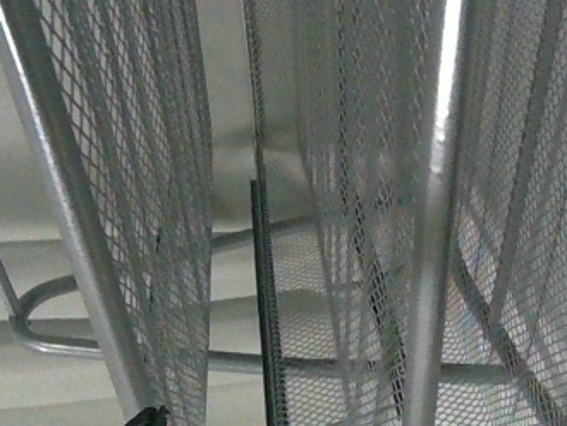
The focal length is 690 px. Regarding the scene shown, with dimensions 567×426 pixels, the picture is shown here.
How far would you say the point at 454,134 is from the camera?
0.317 ft

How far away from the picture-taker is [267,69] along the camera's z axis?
436 mm

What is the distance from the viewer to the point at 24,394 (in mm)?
529

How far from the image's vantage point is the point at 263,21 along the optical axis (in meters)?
0.42

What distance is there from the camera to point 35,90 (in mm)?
107

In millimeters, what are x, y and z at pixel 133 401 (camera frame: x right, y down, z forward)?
(-30, 38, 140)

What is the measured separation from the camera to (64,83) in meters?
0.12

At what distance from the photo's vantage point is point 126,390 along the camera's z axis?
0.14 metres

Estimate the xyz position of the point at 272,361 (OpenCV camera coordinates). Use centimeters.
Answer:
(-0.5, 7.0, 32.0)

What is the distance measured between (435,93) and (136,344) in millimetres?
78

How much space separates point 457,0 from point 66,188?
0.07 meters

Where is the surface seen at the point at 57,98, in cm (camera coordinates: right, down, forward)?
(-3.5, -1.7, 11.1)

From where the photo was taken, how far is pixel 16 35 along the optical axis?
0.335 feet

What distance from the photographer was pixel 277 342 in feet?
1.08
